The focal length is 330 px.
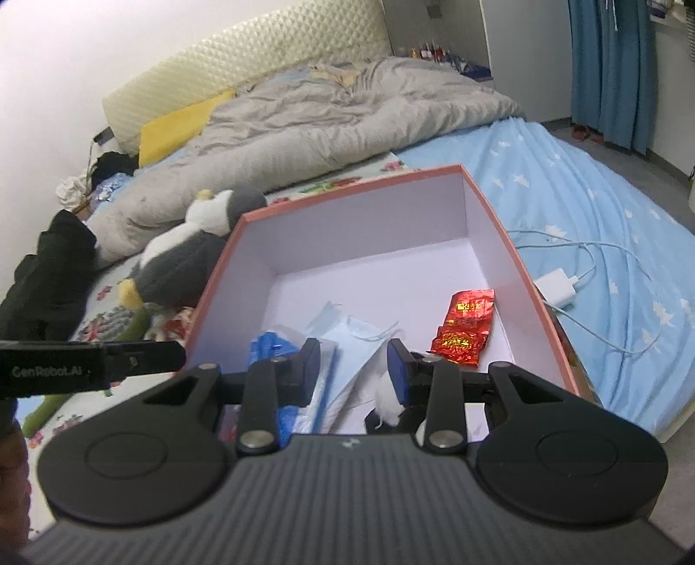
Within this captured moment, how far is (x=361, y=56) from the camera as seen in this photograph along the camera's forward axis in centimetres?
160.4

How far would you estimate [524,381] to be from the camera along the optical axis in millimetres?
83

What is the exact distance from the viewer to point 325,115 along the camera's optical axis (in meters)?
0.81

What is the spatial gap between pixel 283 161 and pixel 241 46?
4.599ft

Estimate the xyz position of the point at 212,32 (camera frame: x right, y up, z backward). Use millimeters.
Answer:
(-832, 1418, -1395)

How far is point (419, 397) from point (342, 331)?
266mm

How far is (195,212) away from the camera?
1.671ft

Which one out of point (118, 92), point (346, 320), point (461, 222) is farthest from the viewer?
point (118, 92)

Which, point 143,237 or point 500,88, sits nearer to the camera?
point 143,237

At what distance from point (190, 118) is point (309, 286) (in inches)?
62.43

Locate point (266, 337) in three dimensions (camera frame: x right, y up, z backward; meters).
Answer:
(-0.081, -0.063, -0.295)

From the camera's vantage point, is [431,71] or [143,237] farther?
[431,71]

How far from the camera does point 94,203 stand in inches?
53.08

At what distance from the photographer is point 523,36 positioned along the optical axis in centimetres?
128.0

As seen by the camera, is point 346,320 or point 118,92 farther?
point 118,92

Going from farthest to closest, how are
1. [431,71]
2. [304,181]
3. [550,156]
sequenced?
[431,71] > [304,181] > [550,156]

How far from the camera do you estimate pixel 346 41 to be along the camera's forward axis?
1530mm

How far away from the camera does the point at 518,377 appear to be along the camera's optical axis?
8.6 cm

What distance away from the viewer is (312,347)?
132mm

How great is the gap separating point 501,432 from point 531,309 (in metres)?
0.19

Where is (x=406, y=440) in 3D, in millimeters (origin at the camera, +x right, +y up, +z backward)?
(12, -36, -61)

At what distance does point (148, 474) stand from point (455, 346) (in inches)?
11.70

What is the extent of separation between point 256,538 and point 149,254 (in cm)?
52.7
